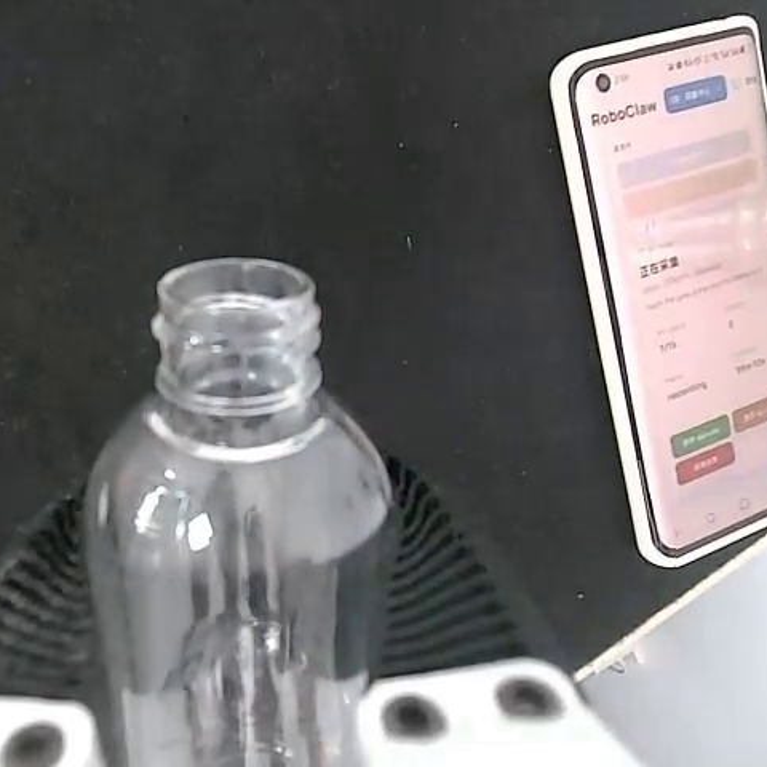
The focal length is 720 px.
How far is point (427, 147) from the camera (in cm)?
20.3
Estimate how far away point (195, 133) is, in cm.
18.6
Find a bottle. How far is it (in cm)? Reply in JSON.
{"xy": [237, 576], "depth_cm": 10.0}
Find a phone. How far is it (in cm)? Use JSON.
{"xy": [663, 119], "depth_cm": 21.9}
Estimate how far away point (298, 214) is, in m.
0.195
